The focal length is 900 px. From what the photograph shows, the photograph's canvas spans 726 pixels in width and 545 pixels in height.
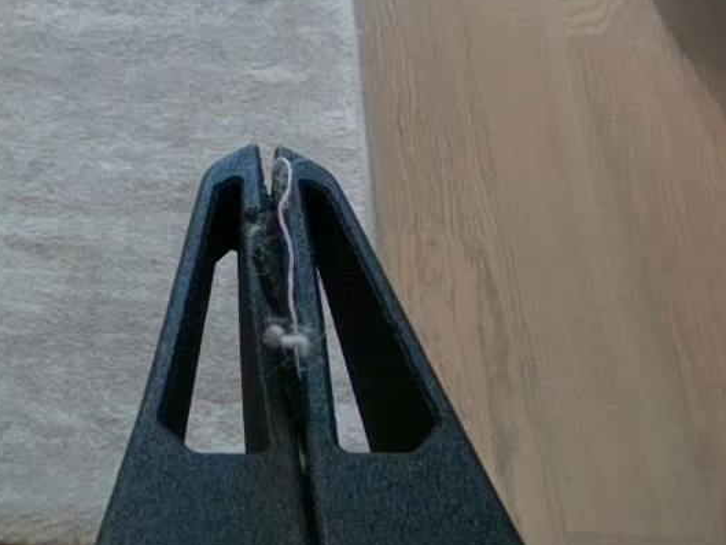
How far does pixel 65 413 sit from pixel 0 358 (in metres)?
0.081

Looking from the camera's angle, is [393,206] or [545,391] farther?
[393,206]

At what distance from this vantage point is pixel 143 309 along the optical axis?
82.7 cm

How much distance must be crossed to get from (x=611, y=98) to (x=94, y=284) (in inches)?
25.95

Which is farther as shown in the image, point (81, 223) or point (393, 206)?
point (393, 206)

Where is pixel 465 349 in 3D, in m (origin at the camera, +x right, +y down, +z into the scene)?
(0.091, 0.072, 0.887)

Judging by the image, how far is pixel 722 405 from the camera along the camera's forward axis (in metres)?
0.911

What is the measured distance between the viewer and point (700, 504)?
0.849 metres

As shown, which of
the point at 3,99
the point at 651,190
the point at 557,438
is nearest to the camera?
the point at 557,438

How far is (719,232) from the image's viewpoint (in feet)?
3.410

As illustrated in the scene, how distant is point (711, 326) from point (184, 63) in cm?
61.9

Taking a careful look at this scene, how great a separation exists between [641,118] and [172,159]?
0.557 m

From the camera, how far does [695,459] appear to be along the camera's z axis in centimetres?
87.2

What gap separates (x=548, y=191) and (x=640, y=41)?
30.9 centimetres

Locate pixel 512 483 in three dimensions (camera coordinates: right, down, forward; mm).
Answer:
(122, 182, 820)

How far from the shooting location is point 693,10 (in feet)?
4.142

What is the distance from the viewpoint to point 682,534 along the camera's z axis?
0.828 metres

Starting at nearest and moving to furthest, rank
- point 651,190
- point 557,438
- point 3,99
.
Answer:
point 557,438 < point 3,99 < point 651,190

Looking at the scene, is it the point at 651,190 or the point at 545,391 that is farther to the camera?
the point at 651,190

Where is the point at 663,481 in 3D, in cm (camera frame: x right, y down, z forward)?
(25.4, 18.1, 85.3)

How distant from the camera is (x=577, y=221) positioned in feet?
3.300

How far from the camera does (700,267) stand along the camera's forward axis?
100.5 cm

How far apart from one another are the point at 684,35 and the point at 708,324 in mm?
447
